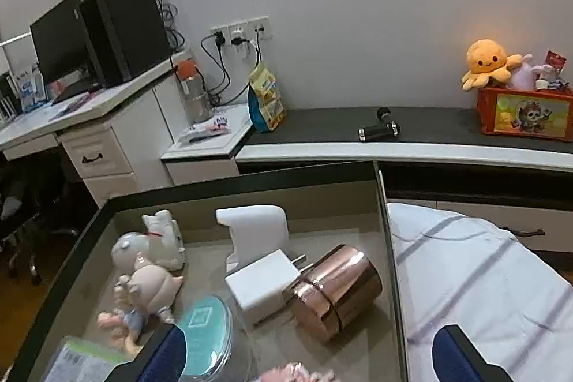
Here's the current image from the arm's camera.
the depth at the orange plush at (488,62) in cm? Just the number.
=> 85.9
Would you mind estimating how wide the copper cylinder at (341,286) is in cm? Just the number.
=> 4.2
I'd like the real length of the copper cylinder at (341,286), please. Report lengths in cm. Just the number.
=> 6.0
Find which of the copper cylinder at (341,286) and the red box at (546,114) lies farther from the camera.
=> red box
